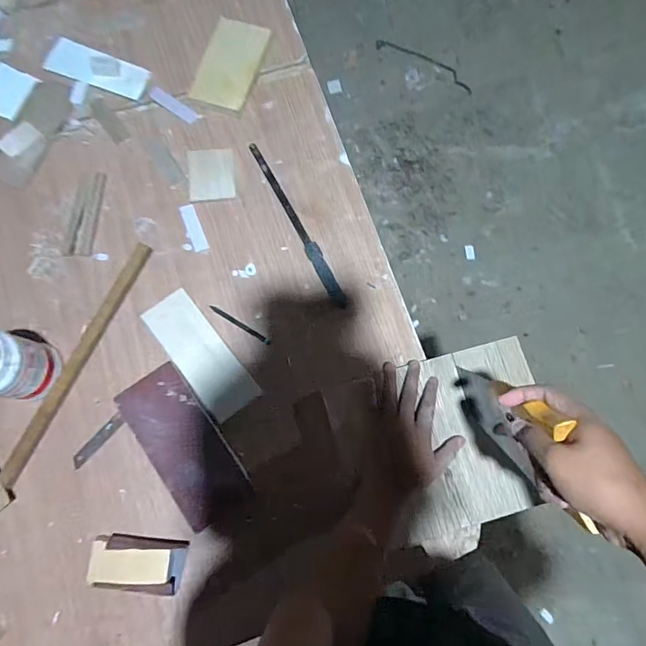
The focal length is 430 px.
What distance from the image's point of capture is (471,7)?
1.659m

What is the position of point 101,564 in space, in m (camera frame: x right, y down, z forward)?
(-0.266, 0.290, 0.519)

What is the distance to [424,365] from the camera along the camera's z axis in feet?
1.995

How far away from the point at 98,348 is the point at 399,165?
1201 millimetres

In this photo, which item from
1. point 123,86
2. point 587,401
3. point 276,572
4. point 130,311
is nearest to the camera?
point 276,572

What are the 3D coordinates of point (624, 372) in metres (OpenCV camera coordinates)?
(0.937, 0.154, 1.343)

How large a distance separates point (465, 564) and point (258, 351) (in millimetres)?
444

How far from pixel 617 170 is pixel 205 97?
1491 millimetres

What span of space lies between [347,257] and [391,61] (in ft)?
4.260

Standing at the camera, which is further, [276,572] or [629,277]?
[629,277]

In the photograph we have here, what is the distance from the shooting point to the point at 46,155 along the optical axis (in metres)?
0.661

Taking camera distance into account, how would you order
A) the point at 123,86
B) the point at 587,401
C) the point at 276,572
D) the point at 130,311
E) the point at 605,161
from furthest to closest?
the point at 605,161 > the point at 587,401 > the point at 123,86 > the point at 130,311 > the point at 276,572

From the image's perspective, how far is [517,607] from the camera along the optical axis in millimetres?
620

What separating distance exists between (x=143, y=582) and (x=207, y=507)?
0.360 feet

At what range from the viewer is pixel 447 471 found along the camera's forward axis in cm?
57.2

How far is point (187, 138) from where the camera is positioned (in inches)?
26.95

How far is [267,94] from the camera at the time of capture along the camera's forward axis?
70.5 centimetres

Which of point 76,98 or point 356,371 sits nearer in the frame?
point 356,371

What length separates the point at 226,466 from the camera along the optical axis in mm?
574

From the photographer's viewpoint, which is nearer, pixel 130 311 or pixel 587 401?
pixel 130 311

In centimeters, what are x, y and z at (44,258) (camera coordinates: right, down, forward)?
(-40.4, -9.3, 62.6)

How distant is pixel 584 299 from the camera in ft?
4.613

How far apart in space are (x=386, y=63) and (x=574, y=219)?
0.878 meters
